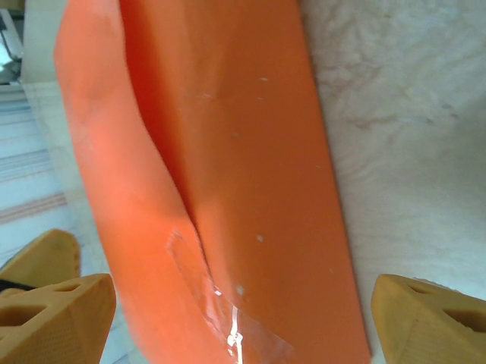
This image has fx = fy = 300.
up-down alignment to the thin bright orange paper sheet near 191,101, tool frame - 0.05m up
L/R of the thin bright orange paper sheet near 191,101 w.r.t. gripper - left
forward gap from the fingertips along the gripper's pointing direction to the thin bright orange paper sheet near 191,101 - 0.03m
